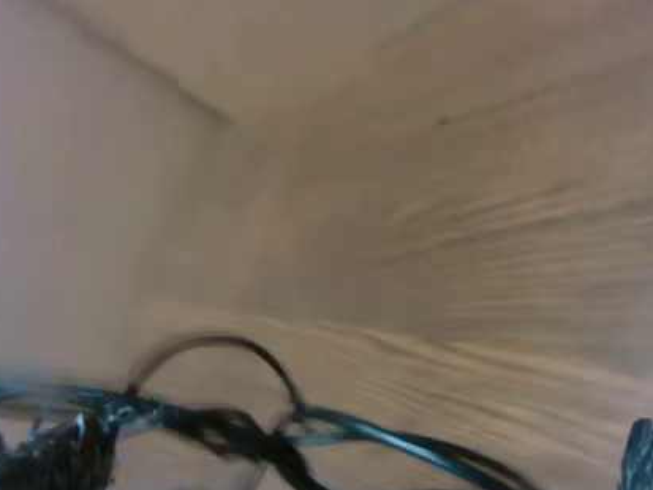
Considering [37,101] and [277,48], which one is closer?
[277,48]

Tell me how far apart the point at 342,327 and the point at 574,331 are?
0.221m

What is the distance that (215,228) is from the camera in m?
0.850

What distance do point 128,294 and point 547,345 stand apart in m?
0.859

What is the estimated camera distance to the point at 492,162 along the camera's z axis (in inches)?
15.76

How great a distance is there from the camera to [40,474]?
0.076m

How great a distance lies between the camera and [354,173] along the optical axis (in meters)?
0.570

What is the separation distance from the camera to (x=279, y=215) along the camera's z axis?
68.0 centimetres

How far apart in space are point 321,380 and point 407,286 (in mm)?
116

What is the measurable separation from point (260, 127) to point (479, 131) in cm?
54.3

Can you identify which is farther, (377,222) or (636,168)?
(377,222)

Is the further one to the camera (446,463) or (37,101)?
(37,101)

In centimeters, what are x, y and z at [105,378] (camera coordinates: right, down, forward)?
(-39.5, 24.1, 95.9)

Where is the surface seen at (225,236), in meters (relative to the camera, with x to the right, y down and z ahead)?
(-0.151, -0.013, 0.798)

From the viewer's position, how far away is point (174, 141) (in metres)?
1.055

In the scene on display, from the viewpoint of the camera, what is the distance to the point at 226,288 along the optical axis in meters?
0.706

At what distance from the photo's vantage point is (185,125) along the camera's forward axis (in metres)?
1.068
